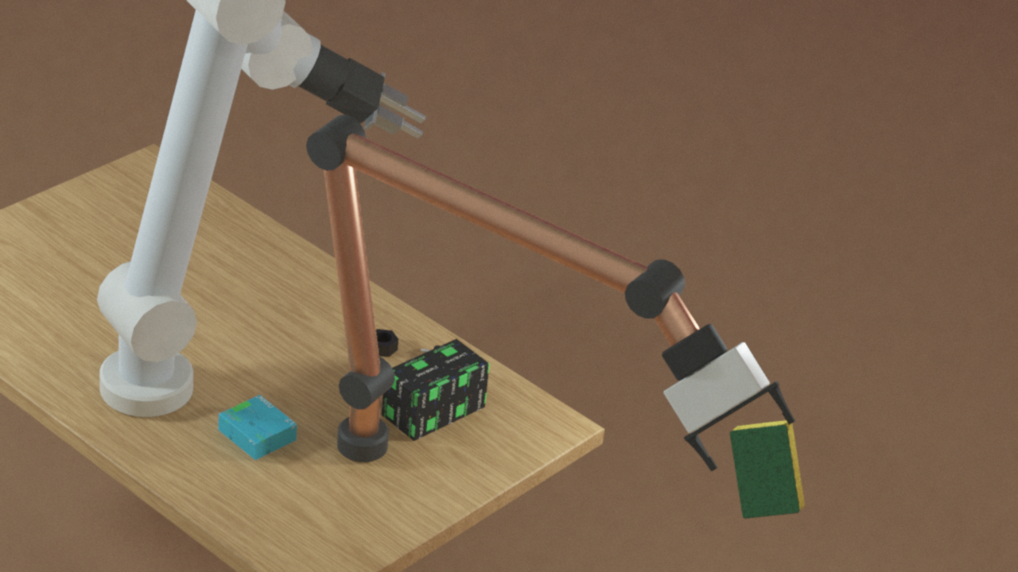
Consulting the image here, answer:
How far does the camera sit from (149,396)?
3.190 metres

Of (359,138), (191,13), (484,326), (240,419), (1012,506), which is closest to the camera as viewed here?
(359,138)

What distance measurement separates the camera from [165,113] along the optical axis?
5064 mm

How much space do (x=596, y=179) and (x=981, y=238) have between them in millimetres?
820

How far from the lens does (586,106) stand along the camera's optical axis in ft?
17.215

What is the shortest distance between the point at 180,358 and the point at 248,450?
0.635 feet

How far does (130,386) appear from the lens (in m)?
3.204

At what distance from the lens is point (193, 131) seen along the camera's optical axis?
3018 mm

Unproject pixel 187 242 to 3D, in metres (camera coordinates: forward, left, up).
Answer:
(3.106, 0.425, 0.057)

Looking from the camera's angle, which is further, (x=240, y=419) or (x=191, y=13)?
(x=191, y=13)

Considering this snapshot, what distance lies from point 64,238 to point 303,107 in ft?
5.388

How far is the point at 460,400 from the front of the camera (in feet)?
10.645

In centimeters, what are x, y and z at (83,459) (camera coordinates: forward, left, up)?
(410.1, 74.3, -30.3)

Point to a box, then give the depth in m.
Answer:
(436, 389), 3.194 m

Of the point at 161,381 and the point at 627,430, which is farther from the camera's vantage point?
the point at 627,430

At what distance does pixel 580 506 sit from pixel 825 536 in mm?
432

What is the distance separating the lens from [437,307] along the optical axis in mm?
4569

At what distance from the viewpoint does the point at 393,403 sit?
322.4 cm
